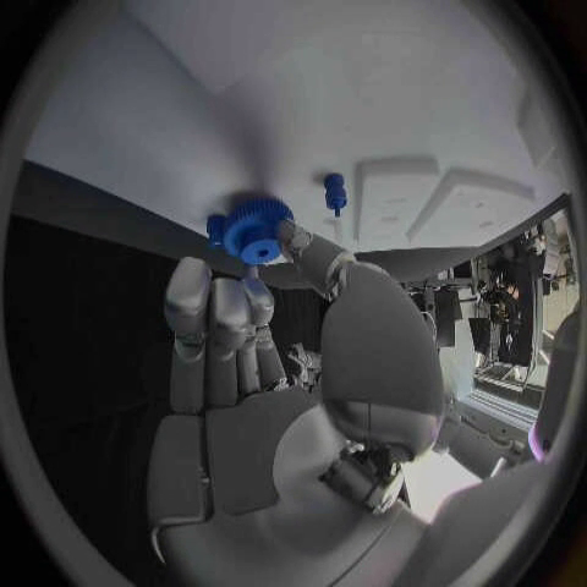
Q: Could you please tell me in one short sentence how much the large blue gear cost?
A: I'm sorry, but the photo can't show what the gear cost.
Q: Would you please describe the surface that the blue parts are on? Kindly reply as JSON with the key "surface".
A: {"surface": "a smooth, pale grey or white surface"}
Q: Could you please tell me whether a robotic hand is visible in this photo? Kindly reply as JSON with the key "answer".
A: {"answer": "yes"}
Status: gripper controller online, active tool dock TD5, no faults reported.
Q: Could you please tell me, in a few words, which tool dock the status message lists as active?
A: Tool dock TD5.
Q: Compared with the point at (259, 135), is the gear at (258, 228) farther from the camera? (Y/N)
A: Y
